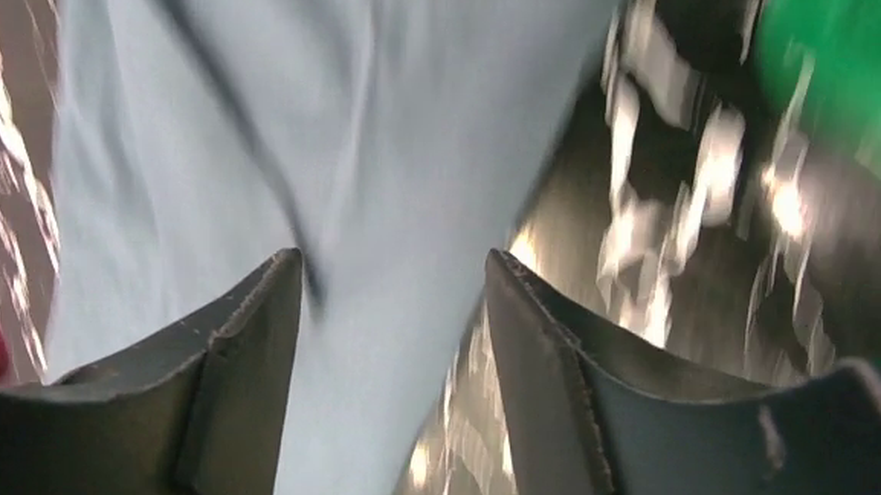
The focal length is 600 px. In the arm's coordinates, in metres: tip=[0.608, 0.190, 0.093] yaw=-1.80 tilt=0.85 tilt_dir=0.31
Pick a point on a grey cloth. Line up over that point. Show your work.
Grey cloth: at (353, 95)
Spot straight below the gripper: (498, 209)
Gap right in the image ≈ -0.059 m
Gap up in the image ≈ 0.041 m
Image right, in the arm's axes = (cos(yaw), sin(yaw)) = (cos(-1.80), sin(-1.80)) = (-0.227, -0.974)
Image up, in the arm's axes = (-sin(yaw), cos(yaw)) = (0.974, -0.227)
Move = gap right × image right + gap up × image up = -0.059 × (-0.227, -0.974) + 0.041 × (0.974, -0.227) = (0.053, 0.048) m
Goal = tip + move = (0.608, 0.190) + (0.053, 0.048) = (0.661, 0.238) m
Length of the move = √(0.053² + 0.048²) = 0.072 m
Lined up already (within 0.02 m)? 0.072 ≥ 0.02, so no
